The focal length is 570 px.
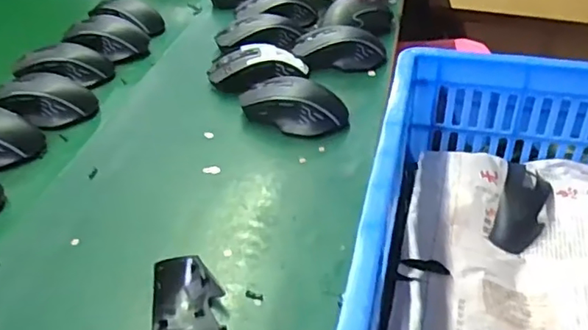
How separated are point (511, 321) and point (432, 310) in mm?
70

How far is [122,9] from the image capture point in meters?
0.803

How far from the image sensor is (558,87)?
0.605 metres

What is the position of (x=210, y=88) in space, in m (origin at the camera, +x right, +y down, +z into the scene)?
(-0.097, -0.089, 0.668)

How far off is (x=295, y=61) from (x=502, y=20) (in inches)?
40.97

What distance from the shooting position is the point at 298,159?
56.7cm

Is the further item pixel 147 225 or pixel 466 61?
pixel 466 61

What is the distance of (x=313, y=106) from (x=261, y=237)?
0.173 metres

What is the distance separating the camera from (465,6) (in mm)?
1489

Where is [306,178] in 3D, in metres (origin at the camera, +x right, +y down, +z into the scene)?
(0.012, 0.012, 0.543)

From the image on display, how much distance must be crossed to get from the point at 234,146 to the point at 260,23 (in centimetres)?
23.6

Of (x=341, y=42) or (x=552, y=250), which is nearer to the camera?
(x=552, y=250)

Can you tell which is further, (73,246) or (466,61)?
(466,61)

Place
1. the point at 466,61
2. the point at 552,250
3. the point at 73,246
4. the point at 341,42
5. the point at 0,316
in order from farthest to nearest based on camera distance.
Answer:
the point at 341,42, the point at 466,61, the point at 552,250, the point at 73,246, the point at 0,316

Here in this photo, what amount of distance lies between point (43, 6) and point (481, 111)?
80.2cm

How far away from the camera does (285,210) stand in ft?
1.669

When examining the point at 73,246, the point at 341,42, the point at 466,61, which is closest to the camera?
the point at 73,246

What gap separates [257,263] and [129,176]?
170 mm

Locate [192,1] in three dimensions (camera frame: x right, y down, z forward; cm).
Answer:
(-16.1, -26.1, 91.2)

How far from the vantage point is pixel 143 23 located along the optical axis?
0.799 m

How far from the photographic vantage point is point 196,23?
839 millimetres

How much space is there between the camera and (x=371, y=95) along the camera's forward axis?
65.6cm

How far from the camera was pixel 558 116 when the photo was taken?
619 millimetres
